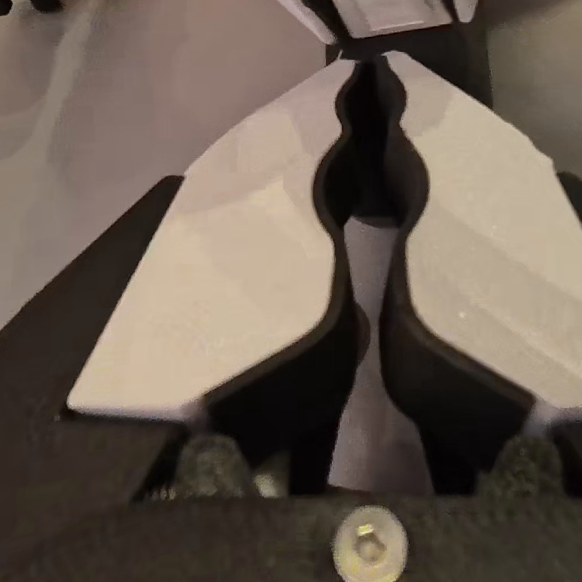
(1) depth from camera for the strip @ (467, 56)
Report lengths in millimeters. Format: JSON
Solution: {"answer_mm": 126}
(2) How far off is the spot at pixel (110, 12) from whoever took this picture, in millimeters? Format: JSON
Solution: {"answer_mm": 184}
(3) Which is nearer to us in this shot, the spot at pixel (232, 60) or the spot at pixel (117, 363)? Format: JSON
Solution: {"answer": "spot at pixel (117, 363)"}
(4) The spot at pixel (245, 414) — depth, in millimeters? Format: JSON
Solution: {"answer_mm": 72}
